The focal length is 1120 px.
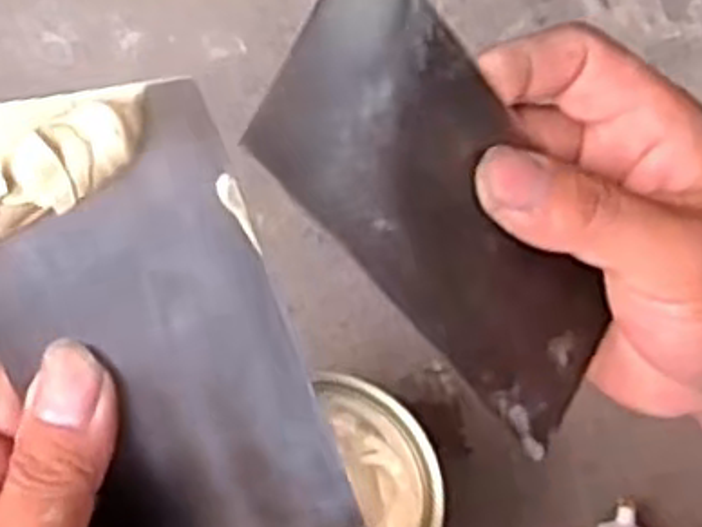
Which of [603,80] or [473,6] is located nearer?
[603,80]

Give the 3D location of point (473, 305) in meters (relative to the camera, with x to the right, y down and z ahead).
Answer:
(0.032, 0.011, 0.307)

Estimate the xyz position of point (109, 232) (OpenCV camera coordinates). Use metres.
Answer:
(-0.055, -0.007, 0.248)

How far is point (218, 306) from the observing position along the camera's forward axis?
0.255 m

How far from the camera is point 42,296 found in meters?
0.257

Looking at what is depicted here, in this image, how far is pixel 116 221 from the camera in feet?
0.810

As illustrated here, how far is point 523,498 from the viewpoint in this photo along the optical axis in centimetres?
90.2

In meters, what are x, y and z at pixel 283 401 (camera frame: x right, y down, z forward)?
(-0.016, 0.033, 0.266)

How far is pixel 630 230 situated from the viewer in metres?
0.304

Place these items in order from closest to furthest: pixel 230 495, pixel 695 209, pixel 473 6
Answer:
1. pixel 230 495
2. pixel 695 209
3. pixel 473 6

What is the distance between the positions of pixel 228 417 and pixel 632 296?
4.64 inches

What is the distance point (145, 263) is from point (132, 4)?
83.3 centimetres

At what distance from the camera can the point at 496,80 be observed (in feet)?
1.047

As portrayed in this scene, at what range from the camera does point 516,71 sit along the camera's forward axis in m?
0.319

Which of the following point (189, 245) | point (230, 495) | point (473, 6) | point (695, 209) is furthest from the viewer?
point (473, 6)

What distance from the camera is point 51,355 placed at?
0.263 meters

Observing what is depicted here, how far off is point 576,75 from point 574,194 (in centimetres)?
3.8

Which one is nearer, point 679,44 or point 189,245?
point 189,245

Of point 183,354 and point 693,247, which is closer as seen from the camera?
point 183,354

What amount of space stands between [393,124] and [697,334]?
10.0 centimetres

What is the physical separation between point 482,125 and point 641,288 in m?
0.061

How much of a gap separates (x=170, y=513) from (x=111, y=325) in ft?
0.193

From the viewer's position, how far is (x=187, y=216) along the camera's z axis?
24.4cm
